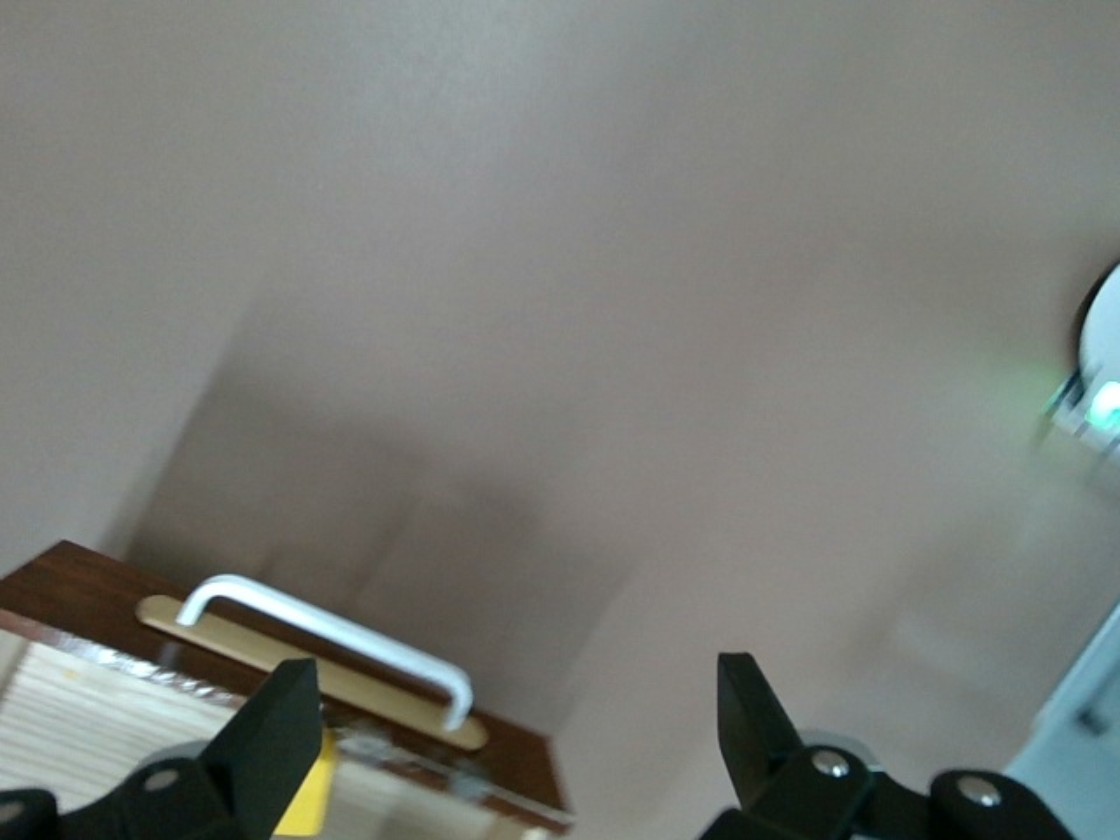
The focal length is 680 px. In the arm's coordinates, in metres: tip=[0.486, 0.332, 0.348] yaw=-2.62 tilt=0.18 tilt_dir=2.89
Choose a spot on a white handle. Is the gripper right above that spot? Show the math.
White handle: pixel (235, 587)
Spot straight below the gripper: (483, 392)
Offset right in the picture ≈ -0.138 m
Offset up in the picture ≈ -0.070 m
Picture right, in the arm's axes = (cos(yaw), sin(yaw)) = (cos(-2.62), sin(-2.62)) = (-0.867, -0.498)
Picture up, in the arm's axes = (-sin(yaw), cos(yaw)) = (0.498, -0.867)
Move = offset right · picture right + offset up · picture up = -0.138 · (-0.867, -0.498) + (-0.070) · (0.498, -0.867) = (0.085, 0.129) m
Target = tip + move = (0.486, 0.332) + (0.085, 0.129) = (0.571, 0.461) m
Distance to move = √(0.085² + 0.129²) = 0.154 m
Lined up (within 0.02 m)? 0.154 ≥ 0.02, so no
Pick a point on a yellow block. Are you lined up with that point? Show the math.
Yellow block: pixel (305, 814)
Spot straight below the gripper: (483, 392)
Offset right in the picture ≈ -0.112 m
Offset up in the picture ≈ -0.200 m
Picture right, in the arm's axes = (cos(yaw), sin(yaw)) = (cos(-2.62), sin(-2.62)) = (-0.867, -0.498)
Picture up, in the arm's axes = (-sin(yaw), cos(yaw)) = (0.498, -0.867)
Move = offset right · picture right + offset up · picture up = -0.112 · (-0.867, -0.498) + (-0.200) · (0.498, -0.867) = (-0.002, 0.229) m
Target = tip + move = (0.486, 0.332) + (-0.002, 0.229) = (0.484, 0.561) m
Distance to move = √((-0.002)² + 0.229²) = 0.229 m
Lined up (within 0.02 m)? 0.229 ≥ 0.02, so no
